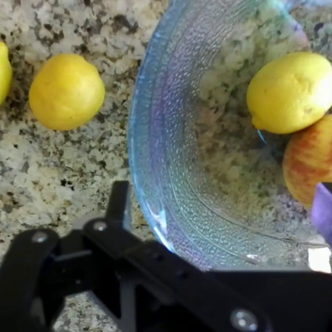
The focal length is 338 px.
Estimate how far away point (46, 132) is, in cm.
32.5
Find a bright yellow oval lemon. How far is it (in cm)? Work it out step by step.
Position in the image: (291, 92)
Opposite edges: (279, 57), (304, 128)
Span in pixels = sqrt((304 - 279)**2 + (128 - 57)**2) = 75 px
True span ~ 5.6 cm
Depth = focal length * true span / span in pixels = 338 * 5.6 / 75 = 25.2 cm
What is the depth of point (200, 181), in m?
0.297
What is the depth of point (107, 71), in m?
0.300
